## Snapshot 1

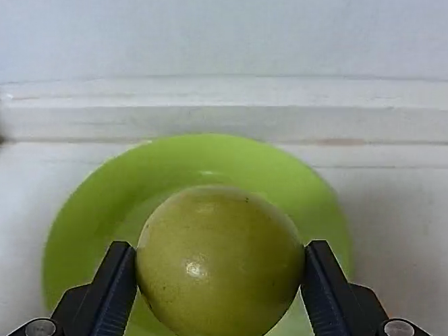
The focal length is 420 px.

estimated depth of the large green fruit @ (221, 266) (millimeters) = 101
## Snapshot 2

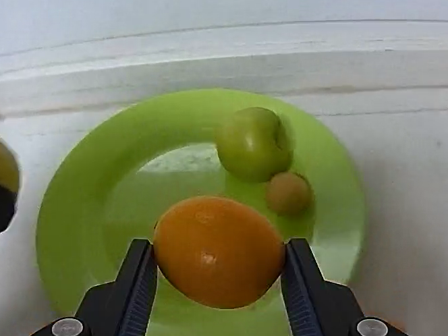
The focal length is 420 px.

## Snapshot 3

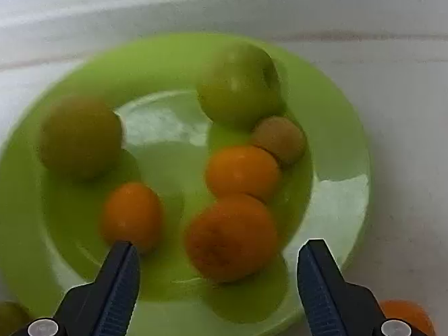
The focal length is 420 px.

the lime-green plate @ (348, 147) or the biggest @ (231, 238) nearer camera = biggest
